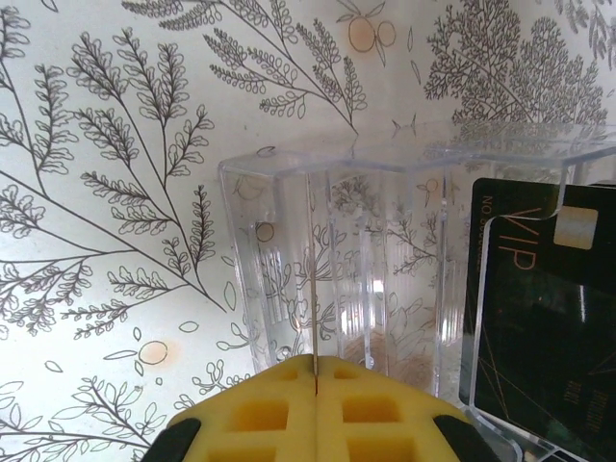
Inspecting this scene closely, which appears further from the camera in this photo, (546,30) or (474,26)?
(546,30)

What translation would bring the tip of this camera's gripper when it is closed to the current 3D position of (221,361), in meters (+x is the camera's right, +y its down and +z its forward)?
(-0.034, 0.013, 0.046)

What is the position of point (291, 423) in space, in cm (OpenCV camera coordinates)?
(-0.3, 3.2, 6.2)

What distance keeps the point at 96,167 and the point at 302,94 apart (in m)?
0.07

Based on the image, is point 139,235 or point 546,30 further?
point 546,30

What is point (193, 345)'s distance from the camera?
13.2 centimetres

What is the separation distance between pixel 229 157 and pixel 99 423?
0.319ft

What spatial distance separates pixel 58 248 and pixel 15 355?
0.109ft

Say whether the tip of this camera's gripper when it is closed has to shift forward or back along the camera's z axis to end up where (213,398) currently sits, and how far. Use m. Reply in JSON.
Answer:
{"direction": "back", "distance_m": 0.023}

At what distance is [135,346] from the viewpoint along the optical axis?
12.1 centimetres

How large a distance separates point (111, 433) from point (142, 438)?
1.1 cm

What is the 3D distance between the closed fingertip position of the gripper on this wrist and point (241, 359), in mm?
58

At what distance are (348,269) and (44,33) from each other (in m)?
0.12

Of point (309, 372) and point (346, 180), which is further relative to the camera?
point (346, 180)

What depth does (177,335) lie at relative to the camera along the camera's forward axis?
0.13 metres

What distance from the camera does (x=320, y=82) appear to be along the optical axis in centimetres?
12.7

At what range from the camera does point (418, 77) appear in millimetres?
147

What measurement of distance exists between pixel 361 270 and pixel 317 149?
5.7 centimetres

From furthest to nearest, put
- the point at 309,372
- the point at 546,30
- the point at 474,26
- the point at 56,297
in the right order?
the point at 546,30 → the point at 474,26 → the point at 56,297 → the point at 309,372

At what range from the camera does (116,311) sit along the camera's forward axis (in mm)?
115

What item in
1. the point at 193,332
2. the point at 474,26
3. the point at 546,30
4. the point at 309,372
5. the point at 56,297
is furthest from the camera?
the point at 546,30

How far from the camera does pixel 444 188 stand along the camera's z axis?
0.17 meters

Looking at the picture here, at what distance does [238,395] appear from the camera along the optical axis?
2.81 inches

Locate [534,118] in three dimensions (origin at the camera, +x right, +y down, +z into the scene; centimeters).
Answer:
(11.4, -5.7, 19.0)

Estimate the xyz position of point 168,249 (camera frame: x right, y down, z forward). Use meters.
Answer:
(-0.045, 0.006, 0.118)

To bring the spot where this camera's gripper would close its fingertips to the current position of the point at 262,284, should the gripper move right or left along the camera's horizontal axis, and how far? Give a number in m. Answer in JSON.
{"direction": "left", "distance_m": 0.019}

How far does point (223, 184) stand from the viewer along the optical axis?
0.12 m
